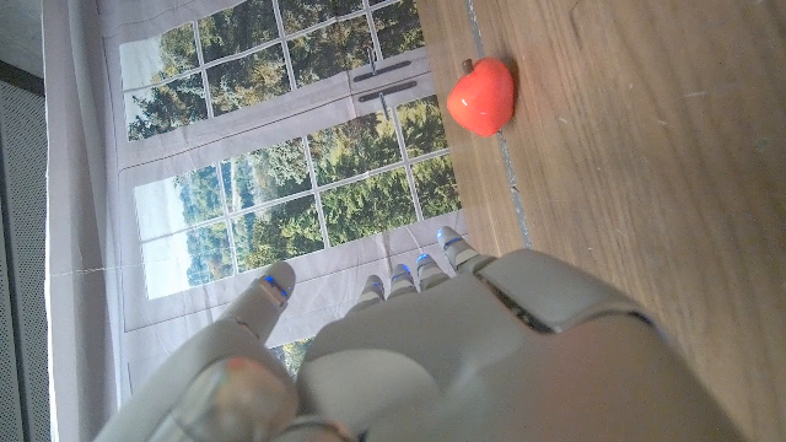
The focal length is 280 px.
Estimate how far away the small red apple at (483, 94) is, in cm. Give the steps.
Physical size: about 5.3 cm
Edge pixels: (458, 82), (512, 108)
Size in pixels = sqrt((512 - 458)^2 + (108 - 82)^2) = 60 px
Distance = focal length * physical size / size in pixels = 280 * 5.3 / 60 = 24.7 cm
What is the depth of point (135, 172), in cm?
61.0
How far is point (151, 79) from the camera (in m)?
0.637
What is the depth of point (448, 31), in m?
0.401
